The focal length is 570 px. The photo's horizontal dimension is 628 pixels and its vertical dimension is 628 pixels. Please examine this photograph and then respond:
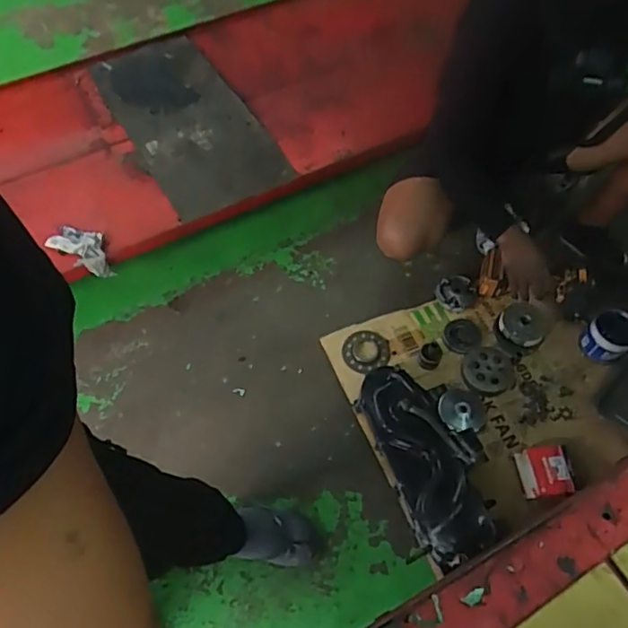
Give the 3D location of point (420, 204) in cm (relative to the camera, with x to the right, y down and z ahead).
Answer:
(25.0, -25.7, 133.6)

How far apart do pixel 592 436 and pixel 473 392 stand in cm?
28.3

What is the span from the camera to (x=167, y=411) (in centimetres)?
135.4

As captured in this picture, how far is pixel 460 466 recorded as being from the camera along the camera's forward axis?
117.3cm

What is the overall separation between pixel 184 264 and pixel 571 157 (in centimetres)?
104.5

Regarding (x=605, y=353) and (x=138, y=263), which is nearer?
(x=605, y=353)

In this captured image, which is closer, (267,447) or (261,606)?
(261,606)

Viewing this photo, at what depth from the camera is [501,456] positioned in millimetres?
1304

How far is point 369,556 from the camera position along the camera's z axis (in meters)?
1.173

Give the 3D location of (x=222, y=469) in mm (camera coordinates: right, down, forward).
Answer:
(-206, 353, 1286)

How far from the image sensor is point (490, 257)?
1.543 metres

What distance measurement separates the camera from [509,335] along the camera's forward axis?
4.675 ft

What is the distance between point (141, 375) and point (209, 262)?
1.282 ft

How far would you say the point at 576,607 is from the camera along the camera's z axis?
512mm

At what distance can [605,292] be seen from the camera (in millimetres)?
1462

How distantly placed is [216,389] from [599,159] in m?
1.069

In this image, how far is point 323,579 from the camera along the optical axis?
1156 mm

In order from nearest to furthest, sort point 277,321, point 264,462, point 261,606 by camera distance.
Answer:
point 261,606 < point 264,462 < point 277,321

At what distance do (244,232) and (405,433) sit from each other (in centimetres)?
78.8

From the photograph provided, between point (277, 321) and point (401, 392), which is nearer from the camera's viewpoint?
point (401, 392)

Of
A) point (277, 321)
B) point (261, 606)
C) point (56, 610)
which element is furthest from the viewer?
point (277, 321)

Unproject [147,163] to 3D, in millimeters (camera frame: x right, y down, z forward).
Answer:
(-475, -429, 1621)

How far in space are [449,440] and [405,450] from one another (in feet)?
0.340
